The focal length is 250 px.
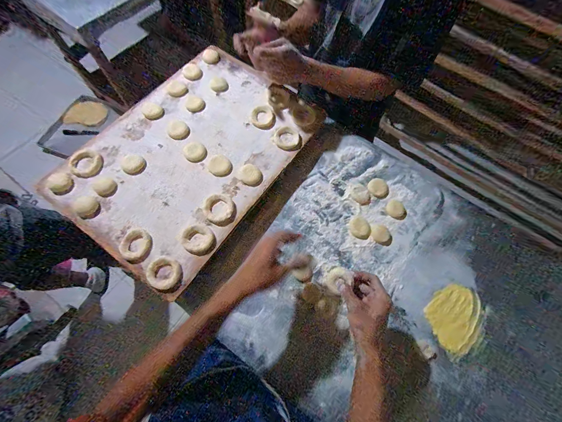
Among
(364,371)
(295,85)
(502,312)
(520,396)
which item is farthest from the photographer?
(295,85)

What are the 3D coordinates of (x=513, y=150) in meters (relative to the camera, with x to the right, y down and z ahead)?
(0.557, -0.144, 0.600)

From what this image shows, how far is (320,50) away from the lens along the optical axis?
2.264ft

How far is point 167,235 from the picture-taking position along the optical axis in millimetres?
528

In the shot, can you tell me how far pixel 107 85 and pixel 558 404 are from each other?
1.65 m

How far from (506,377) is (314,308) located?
1.225ft

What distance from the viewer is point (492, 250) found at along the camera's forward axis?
579mm

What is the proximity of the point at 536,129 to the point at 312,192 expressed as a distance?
51.9 cm

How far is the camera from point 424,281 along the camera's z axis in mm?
574

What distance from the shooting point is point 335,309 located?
0.54m

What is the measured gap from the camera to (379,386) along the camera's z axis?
365 mm

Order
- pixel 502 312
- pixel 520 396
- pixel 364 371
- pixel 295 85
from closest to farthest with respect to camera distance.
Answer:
pixel 364 371 < pixel 520 396 < pixel 502 312 < pixel 295 85

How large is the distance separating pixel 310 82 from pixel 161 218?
505 mm

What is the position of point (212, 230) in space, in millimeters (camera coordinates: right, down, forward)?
(-148, 42, 540)

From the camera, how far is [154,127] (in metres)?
0.62

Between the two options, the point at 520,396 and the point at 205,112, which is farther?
the point at 205,112

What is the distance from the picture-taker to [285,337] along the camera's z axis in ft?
1.72

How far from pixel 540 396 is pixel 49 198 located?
1021mm

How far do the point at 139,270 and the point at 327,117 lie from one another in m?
0.60

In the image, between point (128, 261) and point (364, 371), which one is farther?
point (128, 261)

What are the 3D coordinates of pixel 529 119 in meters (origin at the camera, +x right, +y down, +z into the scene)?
(0.571, -0.211, 0.575)

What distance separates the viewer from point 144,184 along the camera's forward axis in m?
0.58

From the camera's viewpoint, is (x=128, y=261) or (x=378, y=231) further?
(x=378, y=231)
